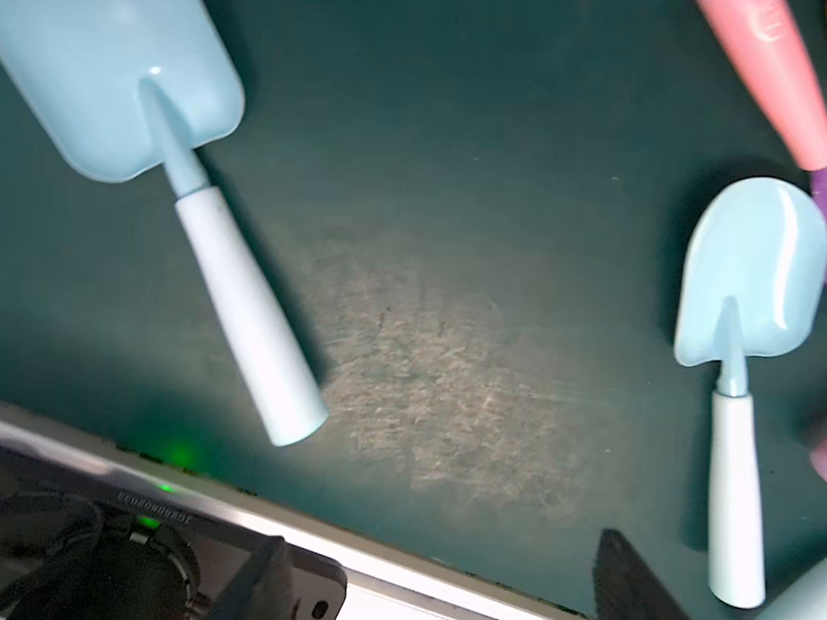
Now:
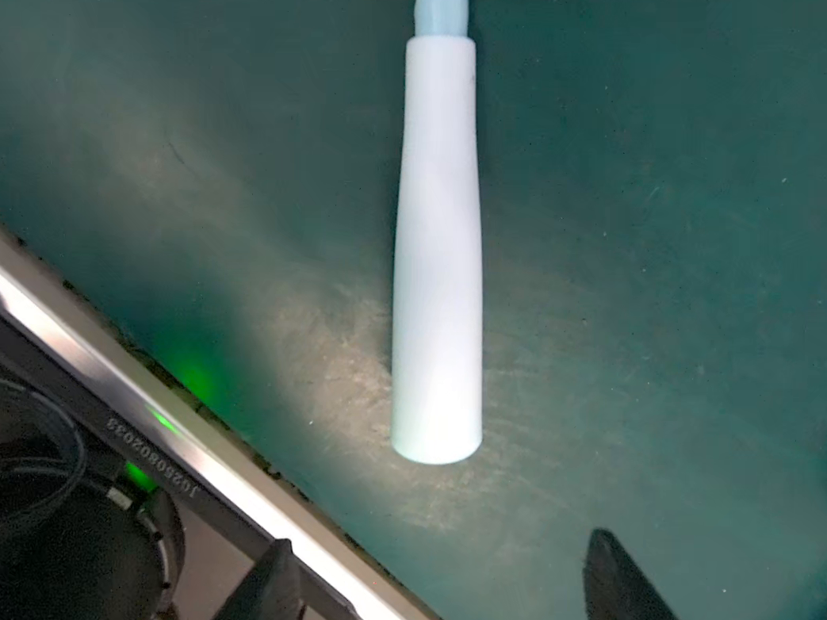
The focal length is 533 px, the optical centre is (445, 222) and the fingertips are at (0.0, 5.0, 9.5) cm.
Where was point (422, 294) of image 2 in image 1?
[243, 344]
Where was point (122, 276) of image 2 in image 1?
[98, 408]
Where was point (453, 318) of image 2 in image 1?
[266, 349]
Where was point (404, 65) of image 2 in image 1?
[180, 220]
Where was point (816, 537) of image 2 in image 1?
[672, 383]
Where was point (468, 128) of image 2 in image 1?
[230, 236]
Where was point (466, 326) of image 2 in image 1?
[272, 350]
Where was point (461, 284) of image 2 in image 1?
[259, 326]
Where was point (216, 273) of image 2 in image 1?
[150, 385]
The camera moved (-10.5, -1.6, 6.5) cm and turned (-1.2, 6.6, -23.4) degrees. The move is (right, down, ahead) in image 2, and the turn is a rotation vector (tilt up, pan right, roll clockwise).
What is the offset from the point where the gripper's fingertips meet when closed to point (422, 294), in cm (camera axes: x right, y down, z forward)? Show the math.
In image 1: (243, 344)
Lens distortion: small
With the camera's turn undone = (243, 344) rotated by (1.2, -6.6, 23.4) degrees = (139, 231)
Parallax in x = 139 - 422 = -283 px
Pixels from centre = 139 - 445 = -306 px
Depth = (focal length * move right - pixels from centre * move ahead) / parallax = (533 * (-10.5) - (-306) * 6.5) / (-283) = (-5596.5 - (-1989)) / (-283) = -3607.5 / (-283) = 12.7 cm
Right of the camera = (x - centre x) * depth / focal length = (422 - 445) * 12.7 / 533 = -0.5 cm
Down from the camera = (y - centre y) * depth / focal length = (294 - 222) * 12.7 / 533 = 1.7 cm
From the fingertips = (right, down, depth) - fingertips = (-0.5, 1.7, 12.7) - (0.0, 5.0, 9.5) = (-0.5, -3.3, 3.2) cm
Is that point where the fingertips would close? no
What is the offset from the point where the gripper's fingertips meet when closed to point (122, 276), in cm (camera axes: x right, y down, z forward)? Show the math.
In image 1: (98, 408)
Lens distortion: small
With the camera's turn undone = (98, 408) rotated by (1.2, -6.6, 23.4) degrees = (-43, 233)
Parallax in x = -43 - 122 = -165 px
Pixels from centre = -43 - 445 = -488 px
Depth = (focal length * move right - pixels from centre * move ahead) / parallax = (533 * (-10.5) - (-488) * 6.5) / (-165) = (-5596.5 - (-3172)) / (-165) = -2424.5 / (-165) = 14.7 cm
Right of the camera = (x - centre x) * depth / focal length = (122 - 445) * 14.7 / 533 = -8.9 cm
Down from the camera = (y - centre y) * depth / focal length = (276 - 222) * 14.7 / 533 = 1.5 cm
From the fingertips = (right, down, depth) - fingertips = (-8.9, 1.5, 14.7) - (0.0, 5.0, 9.5) = (-8.9, -3.5, 5.2) cm
Is that point where the fingertips would close? no
